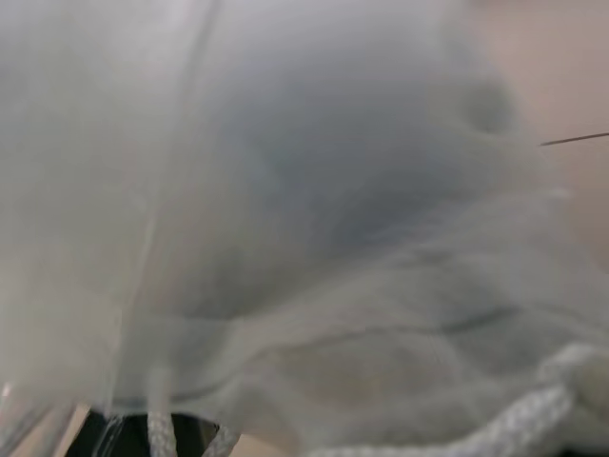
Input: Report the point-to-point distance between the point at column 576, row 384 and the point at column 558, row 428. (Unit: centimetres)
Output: 2.1 cm
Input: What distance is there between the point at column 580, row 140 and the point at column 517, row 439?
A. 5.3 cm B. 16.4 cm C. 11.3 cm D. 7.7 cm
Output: C. 11.3 cm
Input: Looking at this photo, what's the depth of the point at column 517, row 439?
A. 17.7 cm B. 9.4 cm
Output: B. 9.4 cm
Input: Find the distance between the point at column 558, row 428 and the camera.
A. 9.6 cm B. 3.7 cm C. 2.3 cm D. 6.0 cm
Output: A. 9.6 cm
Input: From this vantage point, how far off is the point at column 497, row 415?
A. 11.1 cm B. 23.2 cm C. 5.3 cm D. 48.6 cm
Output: A. 11.1 cm
